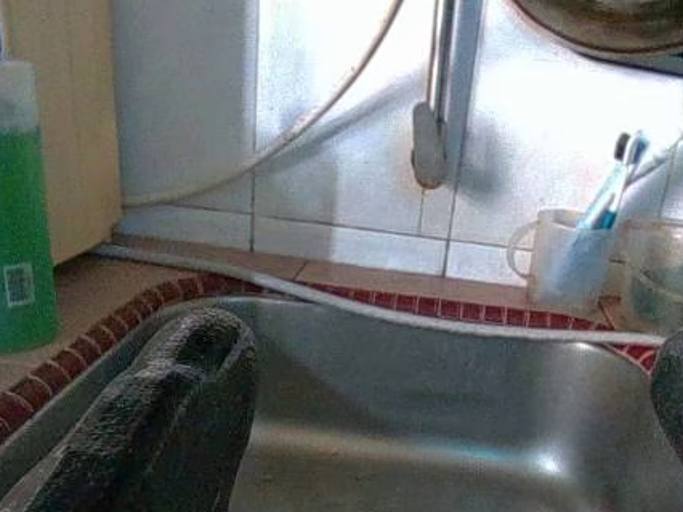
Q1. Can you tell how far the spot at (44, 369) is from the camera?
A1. 40.2 cm

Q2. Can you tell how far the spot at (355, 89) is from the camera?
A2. 58.1 cm

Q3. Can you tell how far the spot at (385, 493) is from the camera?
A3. 54.5 cm

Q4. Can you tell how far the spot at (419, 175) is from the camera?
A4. 52.6 cm

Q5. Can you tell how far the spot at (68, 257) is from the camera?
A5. 51.7 cm

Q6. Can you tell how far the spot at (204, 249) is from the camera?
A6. 63.2 cm

